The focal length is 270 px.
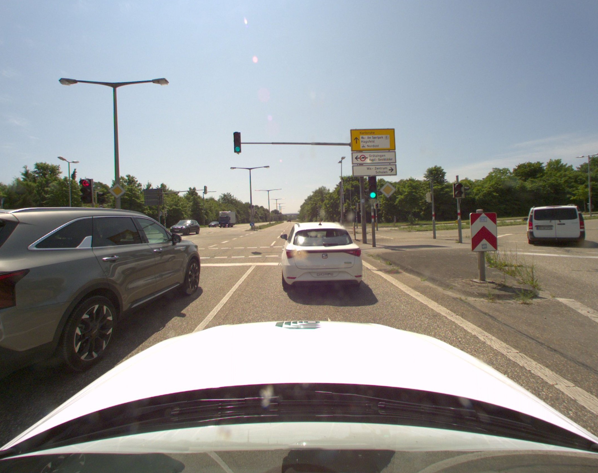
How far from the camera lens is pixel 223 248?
47.9ft

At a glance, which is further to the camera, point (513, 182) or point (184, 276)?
point (513, 182)

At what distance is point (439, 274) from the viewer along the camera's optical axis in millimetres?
6445

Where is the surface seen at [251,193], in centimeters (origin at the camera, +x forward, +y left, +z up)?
(3872, 693, 611)

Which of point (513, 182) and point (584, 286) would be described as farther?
point (513, 182)

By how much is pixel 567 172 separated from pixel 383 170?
6839 centimetres

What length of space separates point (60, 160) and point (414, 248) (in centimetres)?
3029

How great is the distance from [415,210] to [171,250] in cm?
5795

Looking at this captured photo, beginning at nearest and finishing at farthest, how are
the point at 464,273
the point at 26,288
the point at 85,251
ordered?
the point at 26,288 < the point at 85,251 < the point at 464,273

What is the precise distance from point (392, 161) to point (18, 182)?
62.1 metres

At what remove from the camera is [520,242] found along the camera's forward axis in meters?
14.3

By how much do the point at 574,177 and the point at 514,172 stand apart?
32.4 ft

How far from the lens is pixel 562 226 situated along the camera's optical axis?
12.1 meters

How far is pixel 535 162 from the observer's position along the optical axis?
2383 inches

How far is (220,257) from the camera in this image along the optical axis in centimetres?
1101

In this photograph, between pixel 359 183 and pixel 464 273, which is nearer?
pixel 464 273

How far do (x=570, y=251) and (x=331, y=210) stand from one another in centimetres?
5161

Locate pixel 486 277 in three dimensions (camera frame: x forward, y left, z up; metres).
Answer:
(5.81, -3.91, -0.82)

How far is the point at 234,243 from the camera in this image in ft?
58.9

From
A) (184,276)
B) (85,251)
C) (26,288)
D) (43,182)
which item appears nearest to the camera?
(26,288)

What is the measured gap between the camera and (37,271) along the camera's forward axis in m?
2.38

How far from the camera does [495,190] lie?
54.8 metres

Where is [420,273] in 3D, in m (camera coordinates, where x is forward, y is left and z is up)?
(6.88, -3.00, -0.89)
